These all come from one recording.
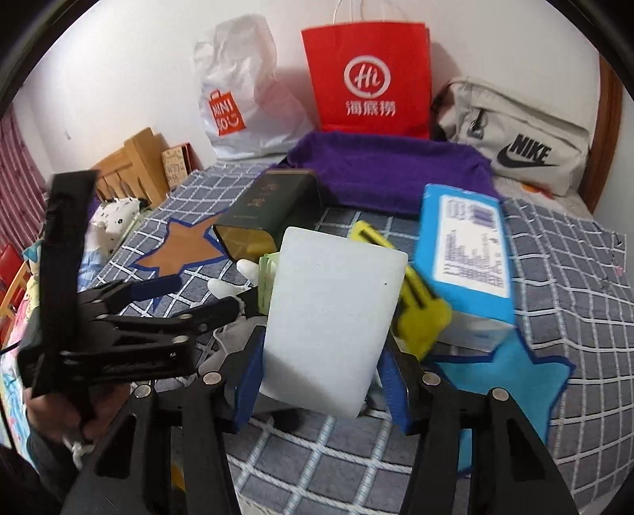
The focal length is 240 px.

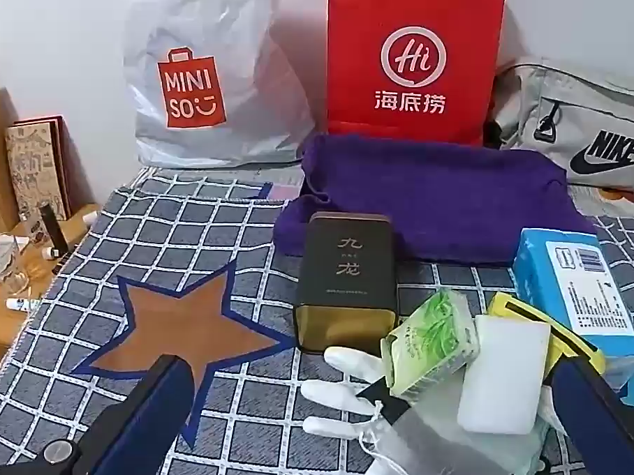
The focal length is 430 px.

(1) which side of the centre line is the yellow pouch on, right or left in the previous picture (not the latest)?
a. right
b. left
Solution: a
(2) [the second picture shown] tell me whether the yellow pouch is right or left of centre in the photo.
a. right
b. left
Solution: a
